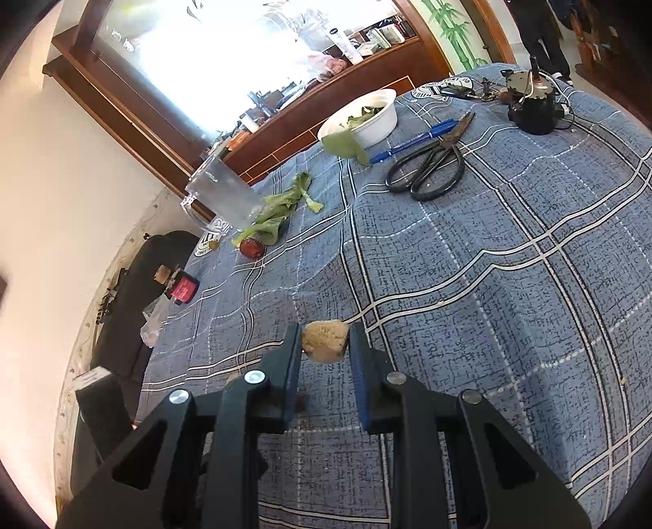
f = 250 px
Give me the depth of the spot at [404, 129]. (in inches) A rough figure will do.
12 inches
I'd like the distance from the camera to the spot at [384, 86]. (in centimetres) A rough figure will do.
62 centimetres
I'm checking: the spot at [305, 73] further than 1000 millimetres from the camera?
no
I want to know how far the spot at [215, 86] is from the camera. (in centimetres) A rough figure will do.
90 centimetres
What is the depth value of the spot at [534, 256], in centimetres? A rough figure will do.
13 centimetres
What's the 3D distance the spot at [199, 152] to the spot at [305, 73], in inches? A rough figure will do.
30 inches
